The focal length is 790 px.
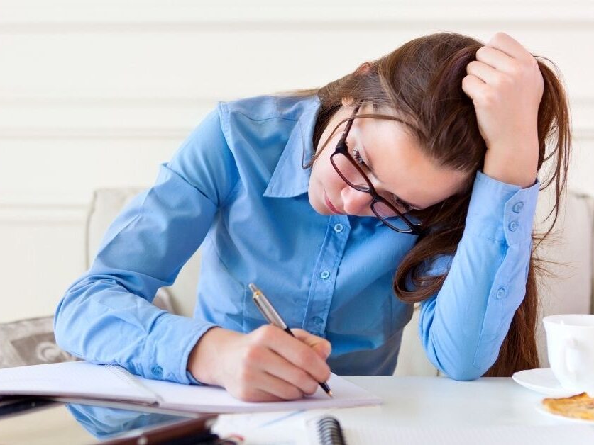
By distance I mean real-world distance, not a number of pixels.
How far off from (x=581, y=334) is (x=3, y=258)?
70.7 inches

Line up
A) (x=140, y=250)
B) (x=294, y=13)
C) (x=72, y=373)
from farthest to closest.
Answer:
1. (x=294, y=13)
2. (x=140, y=250)
3. (x=72, y=373)

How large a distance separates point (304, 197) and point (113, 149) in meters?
1.15

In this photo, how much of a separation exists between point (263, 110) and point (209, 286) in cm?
30

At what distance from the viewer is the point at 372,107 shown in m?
1.04

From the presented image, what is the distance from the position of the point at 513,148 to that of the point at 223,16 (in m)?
1.33

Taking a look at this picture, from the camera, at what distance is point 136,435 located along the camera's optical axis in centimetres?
63

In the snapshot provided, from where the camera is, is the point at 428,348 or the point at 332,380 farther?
the point at 428,348

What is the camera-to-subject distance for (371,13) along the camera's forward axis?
7.00 feet

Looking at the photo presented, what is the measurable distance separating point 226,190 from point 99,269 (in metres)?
0.25

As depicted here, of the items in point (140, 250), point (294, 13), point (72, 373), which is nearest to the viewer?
point (72, 373)

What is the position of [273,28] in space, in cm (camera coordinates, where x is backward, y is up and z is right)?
(-217, 53, -6)

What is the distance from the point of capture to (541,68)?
1.09m

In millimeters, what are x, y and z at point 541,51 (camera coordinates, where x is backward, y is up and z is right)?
(-2090, 450, 642)

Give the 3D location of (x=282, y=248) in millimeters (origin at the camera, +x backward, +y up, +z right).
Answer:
(-1218, -40, -23)

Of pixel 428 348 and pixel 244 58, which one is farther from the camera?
pixel 244 58

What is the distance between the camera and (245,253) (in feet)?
4.02

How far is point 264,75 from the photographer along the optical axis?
218cm

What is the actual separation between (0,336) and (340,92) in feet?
3.38

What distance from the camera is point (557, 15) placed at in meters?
2.08

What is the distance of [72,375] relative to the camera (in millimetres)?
921

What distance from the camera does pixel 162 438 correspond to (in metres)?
0.62

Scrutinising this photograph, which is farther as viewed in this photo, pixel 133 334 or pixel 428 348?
pixel 428 348
